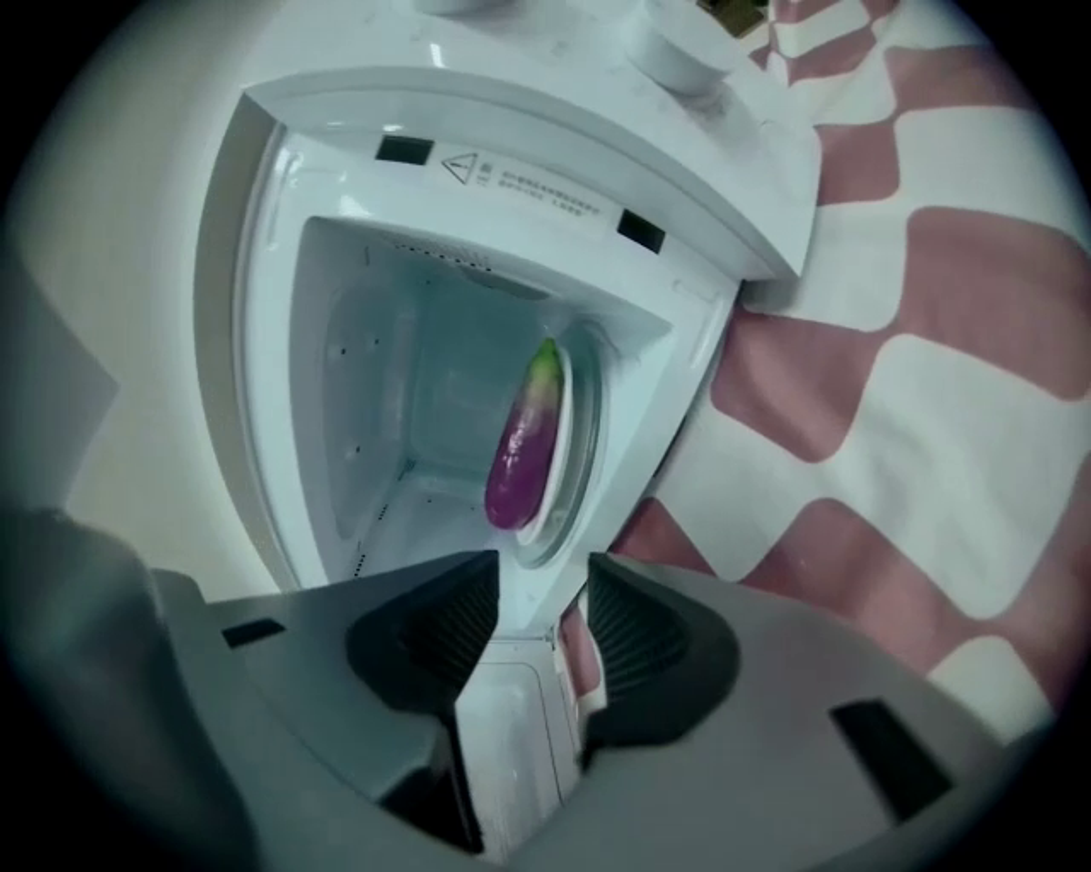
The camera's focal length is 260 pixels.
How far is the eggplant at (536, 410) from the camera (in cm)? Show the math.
Physical size: about 16.0 cm
Edge pixels: (503, 529), (555, 346)
Apparent size = sqrt((555 - 503)^2 + (529 - 346)^2) = 190 px
Distance = focal length * physical size / apparent size = 260 * 16.0 / 190 = 21.9 cm
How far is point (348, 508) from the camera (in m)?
0.211
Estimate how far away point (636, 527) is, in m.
0.183
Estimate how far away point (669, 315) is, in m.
0.112
